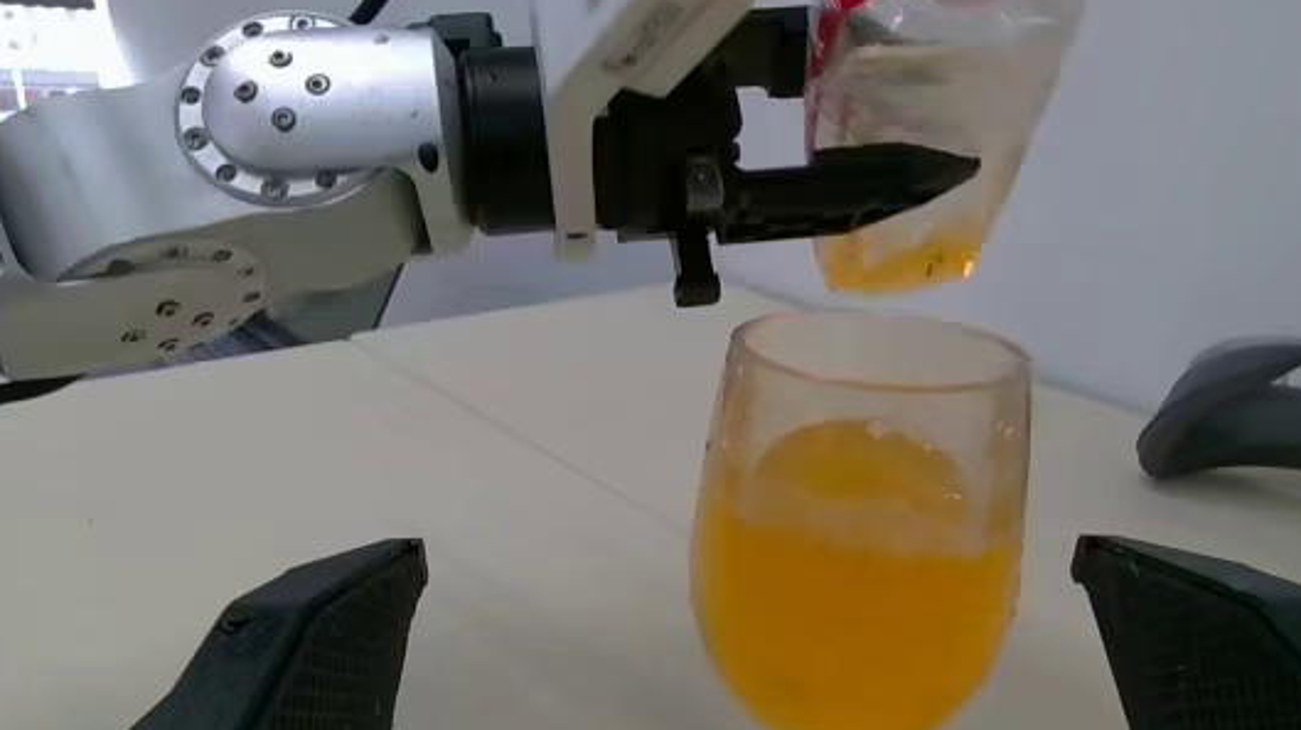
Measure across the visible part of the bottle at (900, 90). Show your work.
Physical span ≈ 6.1 cm
Edge pixels: (807, 90), (1053, 90)
Apparent span = 1053 - 807 = 246 px
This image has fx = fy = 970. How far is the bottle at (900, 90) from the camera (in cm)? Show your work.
Distance from the camera = focal length × physical span / apparent span = 970 × 6.1 / 246 = 24.1 cm
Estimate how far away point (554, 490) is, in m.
0.518
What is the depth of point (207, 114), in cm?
22.3
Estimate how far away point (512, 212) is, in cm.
24.7
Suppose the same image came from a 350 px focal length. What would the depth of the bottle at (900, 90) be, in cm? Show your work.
Distance from the camera = focal length × physical span / apparent span = 350 × 6.1 / 246 = 8.7 cm
